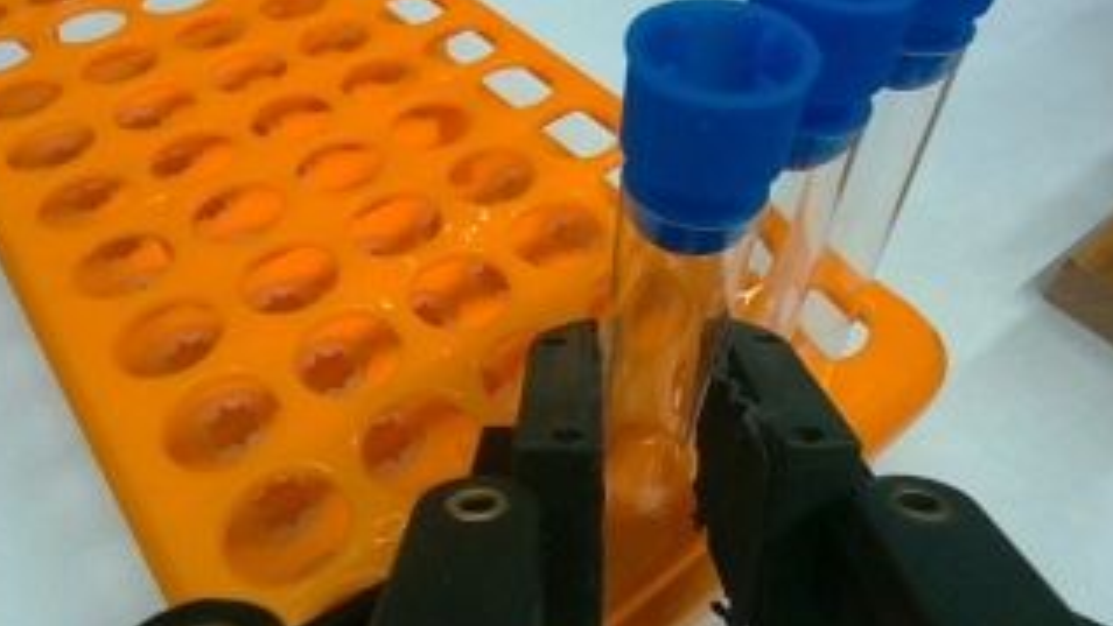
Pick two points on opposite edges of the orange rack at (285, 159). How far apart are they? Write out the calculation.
Real span ≈ 12.2 cm
Opposite edges: (44, 342), (584, 77)
Span in pixels = √((584 − 44)² + (342 − 77)²) = 602 px
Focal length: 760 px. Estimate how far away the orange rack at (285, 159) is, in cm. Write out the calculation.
Distance from the camera = focal length × real span ÷ span in pixels = 760 × 12.2 ÷ 602 = 15.4 cm
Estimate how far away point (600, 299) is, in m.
0.140
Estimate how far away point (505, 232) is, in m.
0.147
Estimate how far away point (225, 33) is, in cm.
19.3
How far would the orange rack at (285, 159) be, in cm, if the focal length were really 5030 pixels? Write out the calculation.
Distance from the camera = focal length × real span ÷ span in pixels = 5030 × 12.2 ÷ 602 = 101.9 cm
